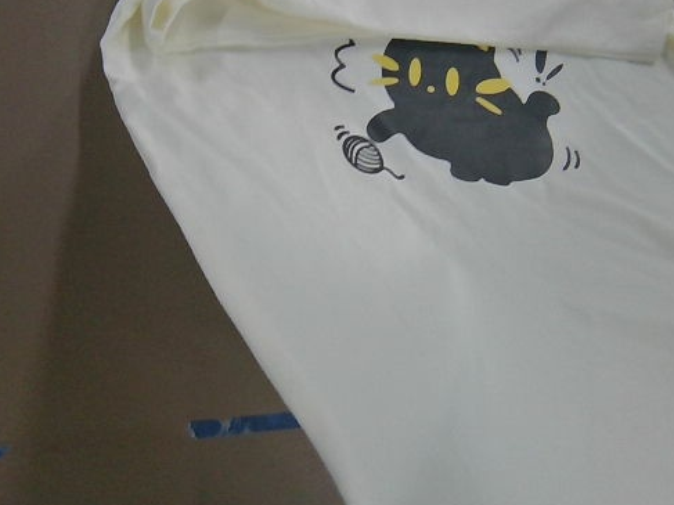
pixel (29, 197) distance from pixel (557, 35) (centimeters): 39.3
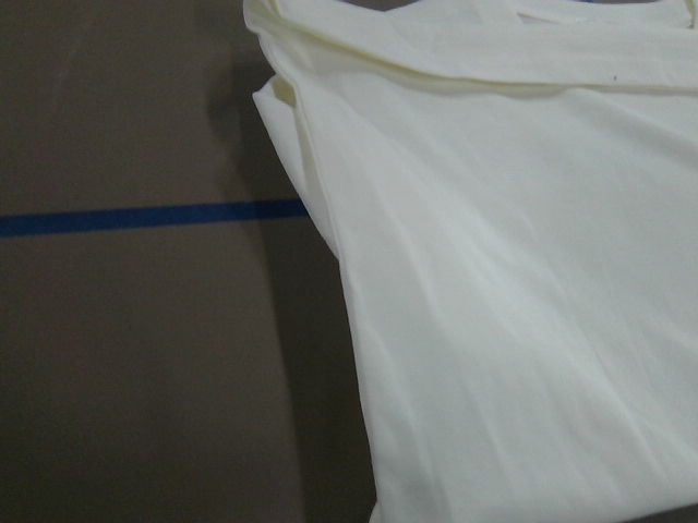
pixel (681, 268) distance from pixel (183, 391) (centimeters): 25.9
